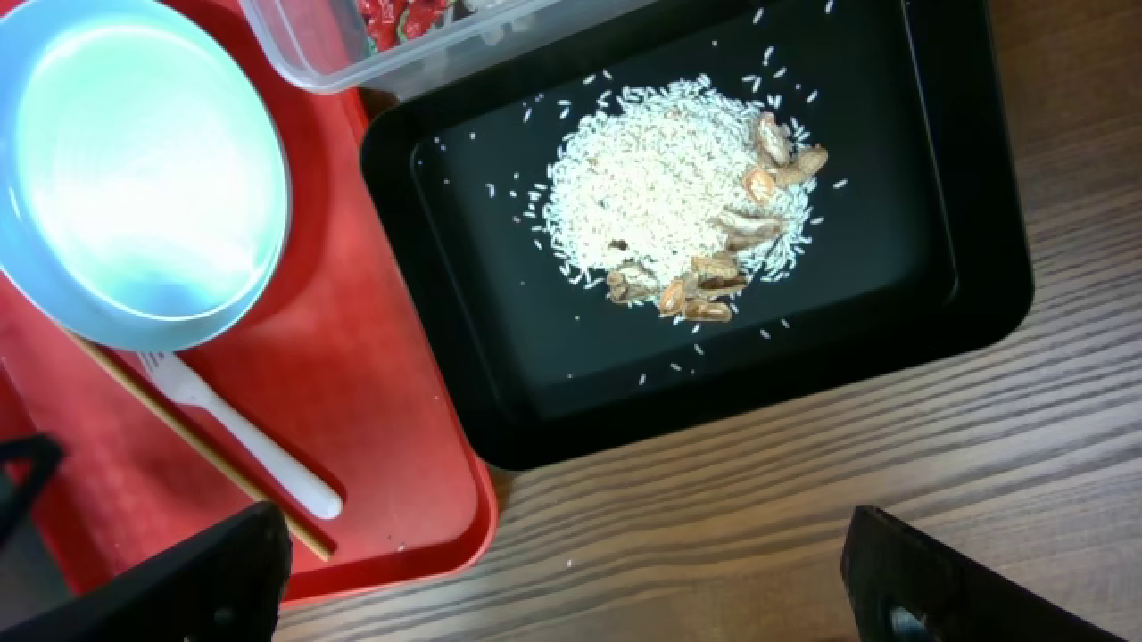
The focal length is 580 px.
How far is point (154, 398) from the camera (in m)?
0.35
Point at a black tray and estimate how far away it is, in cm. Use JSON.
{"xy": [910, 288], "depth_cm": 28.9}
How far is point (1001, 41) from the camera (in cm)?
26.2
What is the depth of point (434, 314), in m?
0.29
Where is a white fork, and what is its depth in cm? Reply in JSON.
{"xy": [175, 380], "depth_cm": 33.8}
